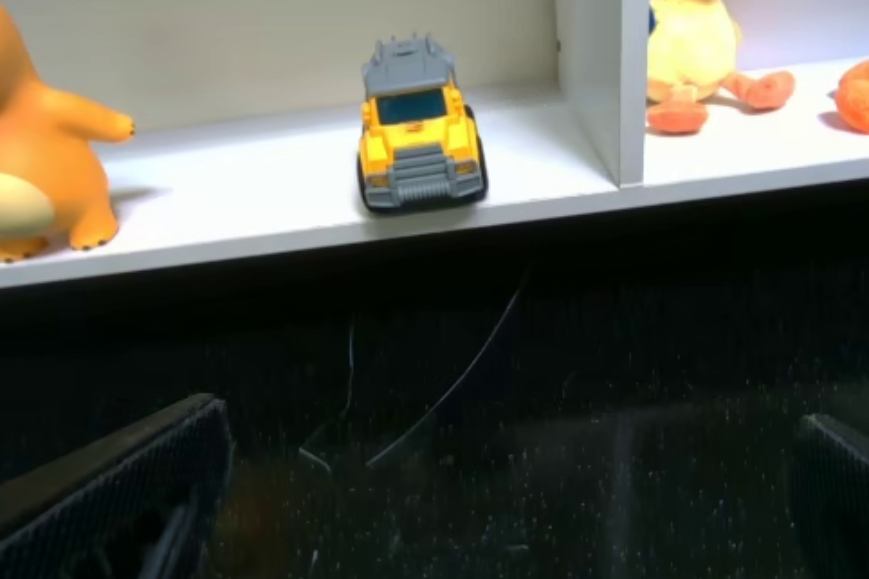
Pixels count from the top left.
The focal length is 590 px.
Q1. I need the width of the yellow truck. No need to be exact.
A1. 0.05m

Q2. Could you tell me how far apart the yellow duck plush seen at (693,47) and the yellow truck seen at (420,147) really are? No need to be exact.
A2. 0.18m

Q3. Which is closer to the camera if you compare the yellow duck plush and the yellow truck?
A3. The yellow truck

